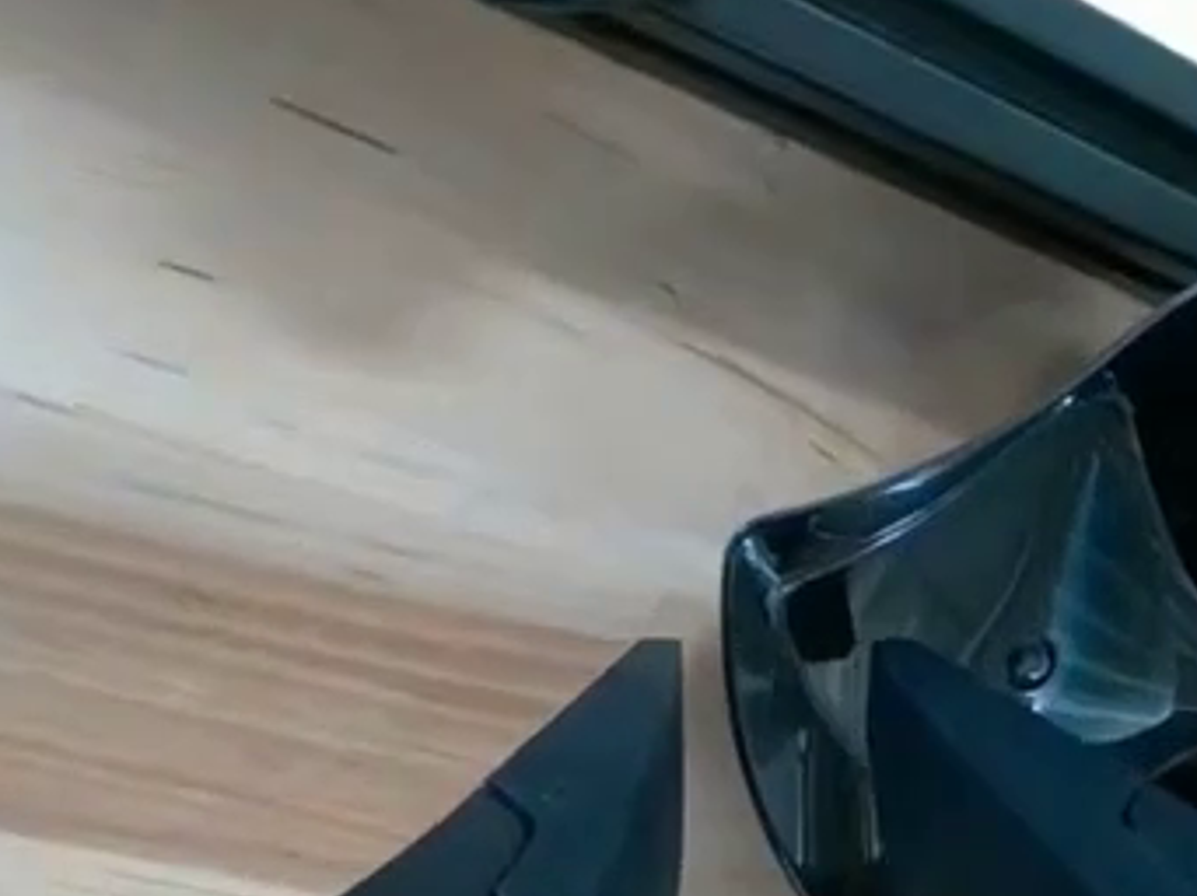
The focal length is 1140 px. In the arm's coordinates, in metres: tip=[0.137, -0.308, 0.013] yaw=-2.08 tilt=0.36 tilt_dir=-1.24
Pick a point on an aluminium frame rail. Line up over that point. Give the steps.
Aluminium frame rail: pixel (946, 68)
Spot straight below the gripper: (768, 659)
Gap right in the image: about 0.020 m
Gap up in the image: about 0.060 m
Image right, in the arm's axes = (cos(yaw), sin(yaw)) = (cos(-2.08), sin(-2.08)) = (-0.487, -0.873)
Image up, in the arm's axes = (-sin(yaw), cos(yaw)) = (0.873, -0.487)
Move = gap right * image right + gap up * image up = 0.020 * (-0.487, -0.873) + 0.060 * (0.873, -0.487) = (0.043, -0.047) m
New position = tip + move = (0.137, -0.308) + (0.043, -0.047) = (0.180, -0.355) m
Length of the move = sqrt(0.043^2 + (-0.047)^2) = 0.064 m
Lined up already (within 0.02 m)? 0.064 >= 0.02, so no
